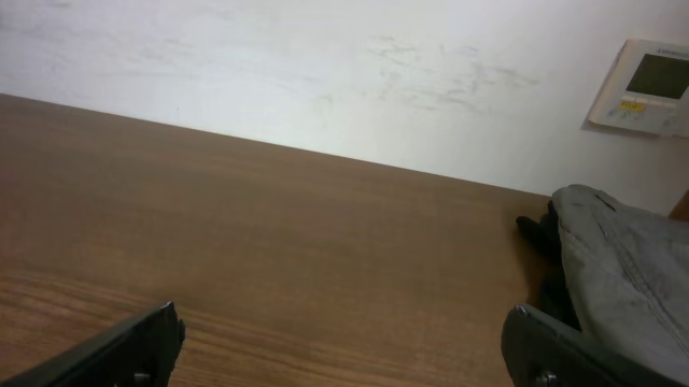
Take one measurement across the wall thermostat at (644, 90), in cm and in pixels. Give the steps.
True size ~ 13.2 cm
Edge pixels: (638, 130), (653, 42)
Size in the image = sqrt((653 - 638)**2 + (130 - 42)**2) = 89 px
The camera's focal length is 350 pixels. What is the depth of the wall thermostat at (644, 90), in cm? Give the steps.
Distance from the camera = focal length * true size / size in the image = 350 * 13.2 / 89 = 51.9 cm
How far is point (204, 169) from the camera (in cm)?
49.3
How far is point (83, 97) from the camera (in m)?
0.638
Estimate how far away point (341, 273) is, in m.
0.356
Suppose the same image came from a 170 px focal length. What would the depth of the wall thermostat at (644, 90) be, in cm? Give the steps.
Distance from the camera = focal length * true size / size in the image = 170 * 13.2 / 89 = 25.2 cm
